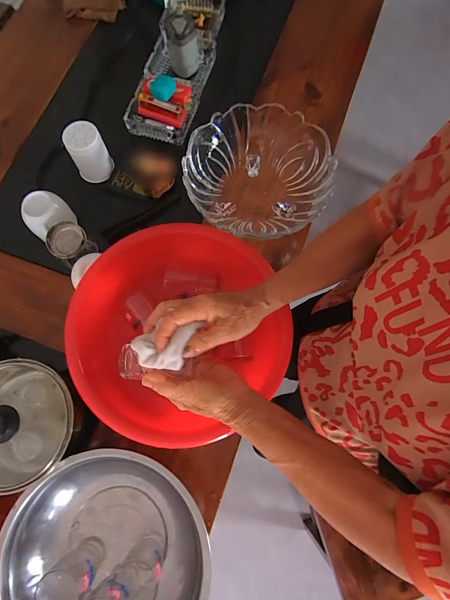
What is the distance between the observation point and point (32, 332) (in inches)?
19.48

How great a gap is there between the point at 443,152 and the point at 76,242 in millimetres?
488

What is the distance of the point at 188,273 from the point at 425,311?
317 millimetres

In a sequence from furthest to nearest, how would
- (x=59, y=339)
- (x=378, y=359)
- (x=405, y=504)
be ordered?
1. (x=59, y=339)
2. (x=378, y=359)
3. (x=405, y=504)

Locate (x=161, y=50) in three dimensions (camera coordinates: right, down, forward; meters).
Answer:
(-0.137, -0.518, 0.653)

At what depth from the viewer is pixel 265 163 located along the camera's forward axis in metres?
0.556

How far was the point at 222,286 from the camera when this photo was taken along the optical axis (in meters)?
0.491

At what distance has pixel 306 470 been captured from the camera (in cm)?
28.9

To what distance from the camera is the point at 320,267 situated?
0.364m

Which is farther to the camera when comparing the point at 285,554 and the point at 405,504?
the point at 285,554

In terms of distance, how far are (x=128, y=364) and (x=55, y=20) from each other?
80.6cm

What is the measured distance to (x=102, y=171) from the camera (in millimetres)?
574

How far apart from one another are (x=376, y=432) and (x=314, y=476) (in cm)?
7.7

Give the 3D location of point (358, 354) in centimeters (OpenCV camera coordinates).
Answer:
(14.7, 6.3, 34.0)

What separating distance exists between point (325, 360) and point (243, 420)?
0.464 ft

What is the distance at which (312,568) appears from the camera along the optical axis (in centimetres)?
102.8

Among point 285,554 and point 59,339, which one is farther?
point 285,554

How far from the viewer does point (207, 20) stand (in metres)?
0.682

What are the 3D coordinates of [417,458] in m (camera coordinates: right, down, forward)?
(0.167, 0.139, 0.265)

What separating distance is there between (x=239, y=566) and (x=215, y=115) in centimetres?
132.4

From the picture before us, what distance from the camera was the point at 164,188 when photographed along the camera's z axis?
568 millimetres

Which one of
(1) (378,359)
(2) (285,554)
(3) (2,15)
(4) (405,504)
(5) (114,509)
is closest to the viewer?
(4) (405,504)

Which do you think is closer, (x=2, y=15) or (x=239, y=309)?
(x=239, y=309)
